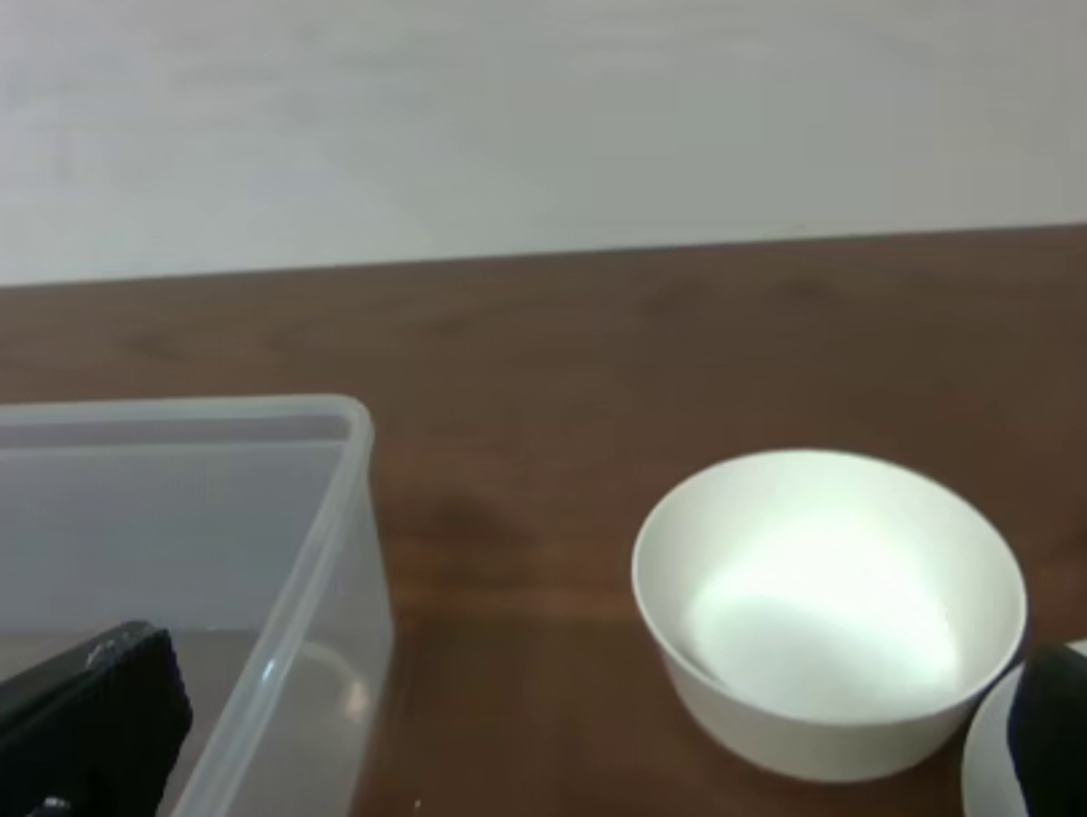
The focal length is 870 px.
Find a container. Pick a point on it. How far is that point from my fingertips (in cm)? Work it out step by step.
Where the fingertips would meet: at (582, 706), depth ≈ 9.5 cm
Container: at (825, 579), depth ≈ 32.7 cm
Ahead = object depth - fingertip depth = 32.7 - 9.5 = 23.2 cm
Right of the fingertips ≈ 9.1 cm
Down from the fingertips ≈ 3.8 cm
Distance = √(ahead² + right² + down²) = √(23.2² + 9.1² + 3.8²) = 25.2 cm
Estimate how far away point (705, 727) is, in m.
0.269
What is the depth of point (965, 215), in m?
0.560
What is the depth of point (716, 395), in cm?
44.5
